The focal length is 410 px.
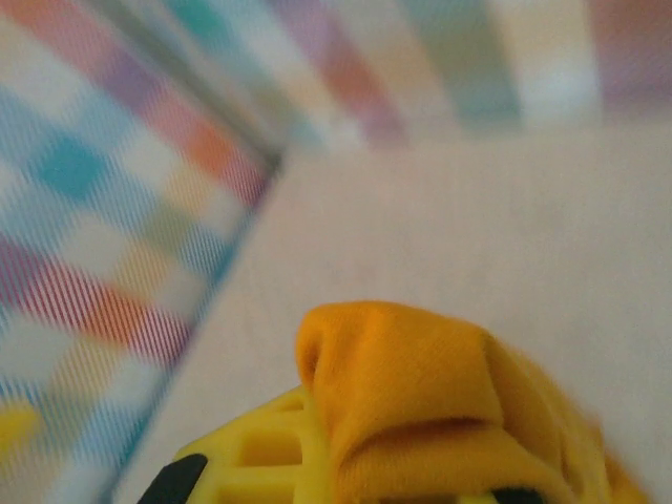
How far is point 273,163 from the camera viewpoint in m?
0.888

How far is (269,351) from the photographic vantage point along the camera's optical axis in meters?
0.604

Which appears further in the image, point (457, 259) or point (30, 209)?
point (30, 209)

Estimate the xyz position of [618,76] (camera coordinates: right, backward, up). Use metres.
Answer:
(0.313, -0.444, 0.193)

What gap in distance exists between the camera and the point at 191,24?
625 mm

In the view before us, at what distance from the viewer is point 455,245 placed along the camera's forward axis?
1.654ft

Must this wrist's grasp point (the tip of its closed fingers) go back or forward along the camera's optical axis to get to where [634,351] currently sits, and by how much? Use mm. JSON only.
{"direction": "forward", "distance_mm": 255}

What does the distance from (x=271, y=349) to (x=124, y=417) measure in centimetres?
32.2

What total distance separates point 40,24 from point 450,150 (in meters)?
0.613

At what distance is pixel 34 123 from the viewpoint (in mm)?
585

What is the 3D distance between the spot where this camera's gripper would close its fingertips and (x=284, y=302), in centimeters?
54.9

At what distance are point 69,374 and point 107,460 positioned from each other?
171 mm

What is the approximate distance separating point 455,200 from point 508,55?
0.177 metres

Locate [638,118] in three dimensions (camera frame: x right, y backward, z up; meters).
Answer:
(0.335, -0.445, 0.148)

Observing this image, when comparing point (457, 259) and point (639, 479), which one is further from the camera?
point (457, 259)

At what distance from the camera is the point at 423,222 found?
1.808 ft

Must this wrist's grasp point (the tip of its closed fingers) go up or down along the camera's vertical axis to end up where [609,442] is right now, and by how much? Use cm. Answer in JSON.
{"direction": "down", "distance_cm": 11.7}

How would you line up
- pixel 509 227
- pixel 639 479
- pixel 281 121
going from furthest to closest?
1. pixel 281 121
2. pixel 509 227
3. pixel 639 479

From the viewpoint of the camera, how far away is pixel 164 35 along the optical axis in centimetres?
67.1

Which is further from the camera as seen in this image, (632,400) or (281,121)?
(281,121)

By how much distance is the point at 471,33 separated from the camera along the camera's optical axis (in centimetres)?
46.5

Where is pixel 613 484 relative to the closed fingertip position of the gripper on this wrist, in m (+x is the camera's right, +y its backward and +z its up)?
(0.211, -0.214, -0.138)

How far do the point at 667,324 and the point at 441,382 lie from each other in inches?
15.27

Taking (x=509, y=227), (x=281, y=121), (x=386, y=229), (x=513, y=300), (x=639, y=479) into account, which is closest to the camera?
(x=639, y=479)

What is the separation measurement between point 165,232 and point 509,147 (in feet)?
1.895

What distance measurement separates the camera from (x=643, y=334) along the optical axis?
351 mm

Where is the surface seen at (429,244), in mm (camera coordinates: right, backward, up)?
(126, -528, 12)
